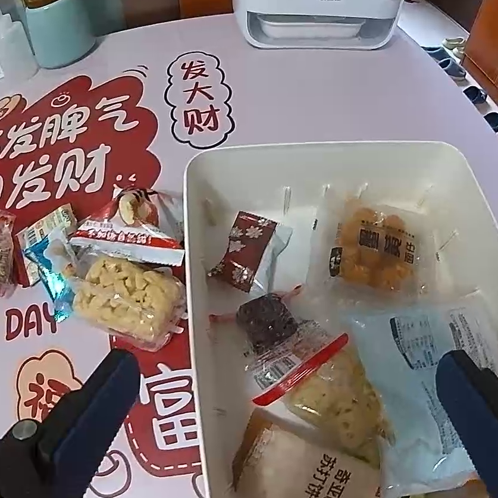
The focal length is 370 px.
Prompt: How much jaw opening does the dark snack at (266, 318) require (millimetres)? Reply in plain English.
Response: A grasp on the dark snack at (266, 318) requires a jaw opening of about 38 millimetres.

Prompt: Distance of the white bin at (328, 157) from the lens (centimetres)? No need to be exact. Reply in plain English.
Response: Relative to the camera, the white bin at (328, 157) sits at a depth of 30 centimetres.

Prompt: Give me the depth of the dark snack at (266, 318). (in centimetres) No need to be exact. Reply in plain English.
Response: The camera is separated from the dark snack at (266, 318) by 28 centimetres.

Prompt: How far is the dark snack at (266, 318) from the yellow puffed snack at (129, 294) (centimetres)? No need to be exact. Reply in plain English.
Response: The distance from the dark snack at (266, 318) to the yellow puffed snack at (129, 294) is 11 centimetres.

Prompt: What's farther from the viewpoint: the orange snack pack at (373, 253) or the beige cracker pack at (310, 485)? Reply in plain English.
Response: From the camera's viewpoint, the farther of the orange snack pack at (373, 253) and the beige cracker pack at (310, 485) is the orange snack pack.

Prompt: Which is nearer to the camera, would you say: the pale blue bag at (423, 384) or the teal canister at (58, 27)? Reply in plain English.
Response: Checking the pale blue bag at (423, 384) against the teal canister at (58, 27), the one with less depth is the pale blue bag.

